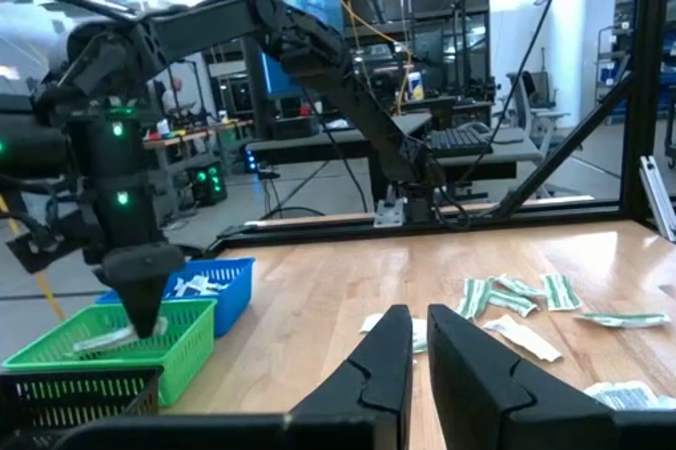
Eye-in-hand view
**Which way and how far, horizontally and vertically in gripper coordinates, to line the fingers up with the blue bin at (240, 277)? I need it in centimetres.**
Shift 17.4cm left and 15.9cm down.

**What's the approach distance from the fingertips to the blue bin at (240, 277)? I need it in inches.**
The blue bin at (240, 277) is 14.8in ahead.

